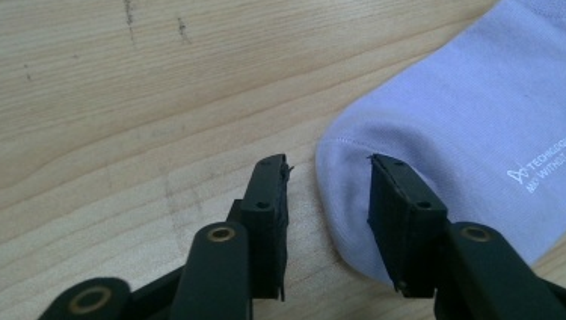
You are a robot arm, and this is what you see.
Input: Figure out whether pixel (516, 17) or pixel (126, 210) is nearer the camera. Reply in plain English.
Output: I'd say pixel (126, 210).
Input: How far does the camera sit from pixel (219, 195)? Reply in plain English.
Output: Approximately 11.8 cm.
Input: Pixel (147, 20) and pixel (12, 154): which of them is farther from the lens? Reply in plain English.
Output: The more distant is pixel (147, 20).
